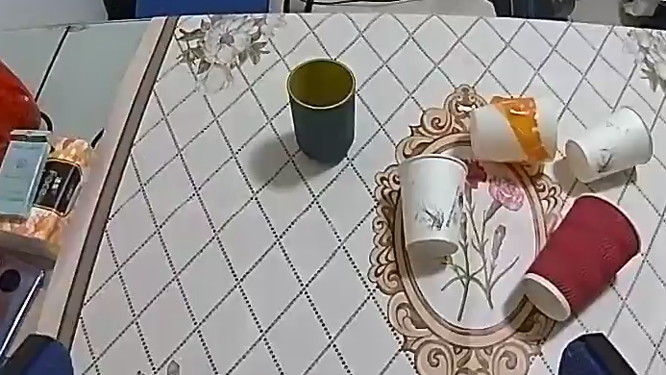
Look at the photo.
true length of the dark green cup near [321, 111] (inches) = 4.6
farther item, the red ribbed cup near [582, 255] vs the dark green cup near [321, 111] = dark green cup
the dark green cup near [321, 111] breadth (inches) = 2.5
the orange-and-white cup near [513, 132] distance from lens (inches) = 23.5
